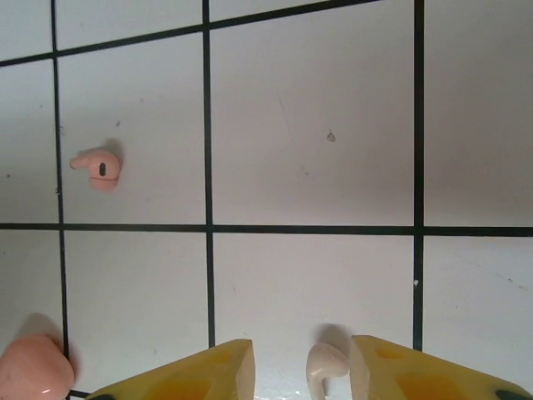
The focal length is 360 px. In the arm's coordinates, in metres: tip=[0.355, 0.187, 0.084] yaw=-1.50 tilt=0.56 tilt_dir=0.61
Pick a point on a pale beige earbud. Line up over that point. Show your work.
Pale beige earbud: pixel (325, 364)
Where the gripper would land: (349, 301)
Gap right in the picture ≈ -0.012 m
Gap up in the picture ≈ -0.030 m
Picture right, in the arm's axes = (cos(yaw), sin(yaw)) = (cos(-1.50), sin(-1.50)) = (0.071, -0.997)
Picture up, in the arm's axes = (-sin(yaw), cos(yaw)) = (0.997, 0.071)
Move = gap right × picture right + gap up × picture up = -0.012 × (0.071, -0.997) + (-0.030) × (0.997, 0.071) = (-0.031, 0.010) m
Target = tip + move = (0.355, 0.187) + (-0.031, 0.010) = (0.324, 0.197) m
Distance to move = √((-0.031)² + 0.010²) = 0.033 m
Already lined up (within 0.02 m)? 0.033 ≥ 0.02, so no
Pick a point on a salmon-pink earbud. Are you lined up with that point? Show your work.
Salmon-pink earbud: pixel (99, 167)
Where the gripper would land: (349, 301)
Gap right in the picture ≈ -0.125 m
Gap up in the picture ≈ 0.067 m
Picture right, in the arm's axes = (cos(yaw), sin(yaw)) = (cos(-1.50), sin(-1.50)) = (0.071, -0.997)
Picture up, in the arm's axes = (-sin(yaw), cos(yaw)) = (0.997, 0.071)
Move = gap right × picture right + gap up × picture up = -0.125 × (0.071, -0.997) + 0.067 × (0.997, 0.071) = (0.058, 0.129) m
Target = tip + move = (0.355, 0.187) + (0.058, 0.129) = (0.413, 0.316) m
Distance to move = √(0.058² + 0.129²) = 0.141 m
Lined up (within 0.02 m)? 0.141 ≥ 0.02, so no
